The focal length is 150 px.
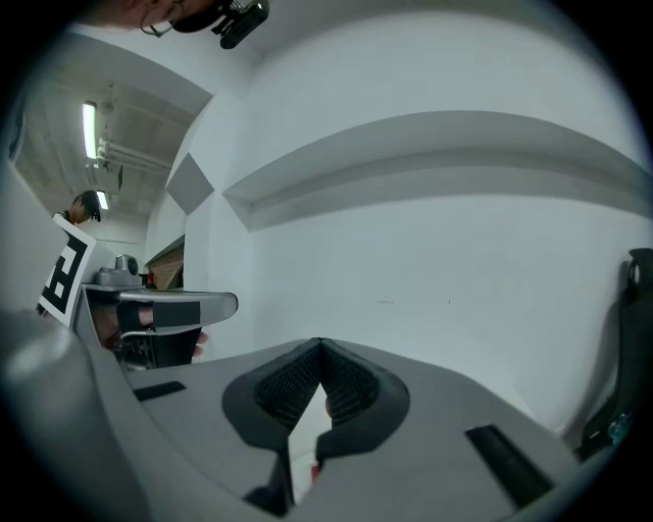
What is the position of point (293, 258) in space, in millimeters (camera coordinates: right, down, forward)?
(-117, -13, 539)

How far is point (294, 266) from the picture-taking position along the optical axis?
21.12 inches

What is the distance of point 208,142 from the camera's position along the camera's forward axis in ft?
1.528

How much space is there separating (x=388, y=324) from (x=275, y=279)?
0.420 m

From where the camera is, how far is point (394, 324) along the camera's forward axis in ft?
1.246

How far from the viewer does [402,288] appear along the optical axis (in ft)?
1.232

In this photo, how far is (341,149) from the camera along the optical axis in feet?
1.203

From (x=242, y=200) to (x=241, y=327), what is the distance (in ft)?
1.861

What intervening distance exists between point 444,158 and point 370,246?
0.335 metres

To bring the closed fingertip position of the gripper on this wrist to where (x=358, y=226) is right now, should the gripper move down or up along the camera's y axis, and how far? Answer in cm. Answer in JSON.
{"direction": "up", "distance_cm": 15.5}

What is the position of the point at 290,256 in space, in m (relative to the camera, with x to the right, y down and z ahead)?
(-0.130, -0.020, 0.546)

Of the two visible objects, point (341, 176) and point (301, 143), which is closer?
point (301, 143)

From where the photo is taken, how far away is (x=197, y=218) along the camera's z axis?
586 mm

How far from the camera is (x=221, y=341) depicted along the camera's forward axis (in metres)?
0.504

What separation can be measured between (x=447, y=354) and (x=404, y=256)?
0.952 ft

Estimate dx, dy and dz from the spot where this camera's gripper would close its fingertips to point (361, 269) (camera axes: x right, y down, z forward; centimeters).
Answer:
(10.7, -3.1, 32.1)

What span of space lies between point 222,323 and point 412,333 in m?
0.662

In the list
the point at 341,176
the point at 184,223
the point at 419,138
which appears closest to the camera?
the point at 419,138

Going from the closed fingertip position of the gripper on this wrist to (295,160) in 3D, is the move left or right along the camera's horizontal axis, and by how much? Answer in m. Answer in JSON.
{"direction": "left", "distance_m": 0.085}

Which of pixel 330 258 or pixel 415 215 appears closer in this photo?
pixel 415 215

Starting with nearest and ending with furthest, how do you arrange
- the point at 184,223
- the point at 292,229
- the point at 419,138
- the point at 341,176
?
the point at 419,138 → the point at 341,176 → the point at 292,229 → the point at 184,223

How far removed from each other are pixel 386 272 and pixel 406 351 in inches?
8.89

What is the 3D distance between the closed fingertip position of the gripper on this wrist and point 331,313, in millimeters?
376

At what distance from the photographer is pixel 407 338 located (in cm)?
36.1

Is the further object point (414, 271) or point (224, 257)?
point (224, 257)

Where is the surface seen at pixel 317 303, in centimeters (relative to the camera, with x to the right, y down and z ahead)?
(-2.8, 13.4, 48.9)

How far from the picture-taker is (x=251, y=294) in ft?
2.110
